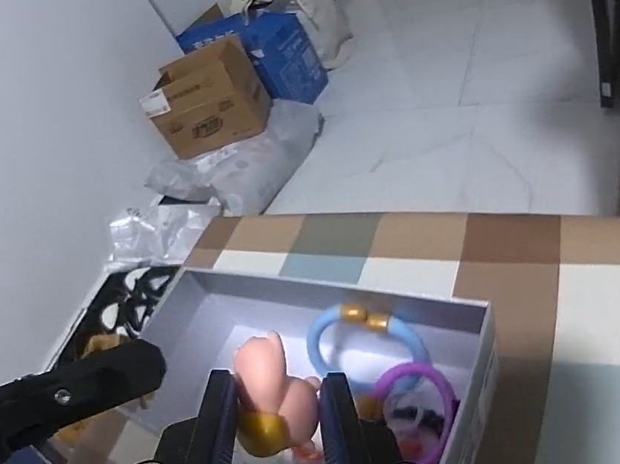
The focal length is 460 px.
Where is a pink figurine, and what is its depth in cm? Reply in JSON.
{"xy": [277, 406], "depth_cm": 11.8}
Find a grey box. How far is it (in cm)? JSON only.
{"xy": [207, 312], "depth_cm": 29.1}
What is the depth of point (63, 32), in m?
0.940
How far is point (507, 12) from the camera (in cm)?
126.7
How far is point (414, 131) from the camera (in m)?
1.063
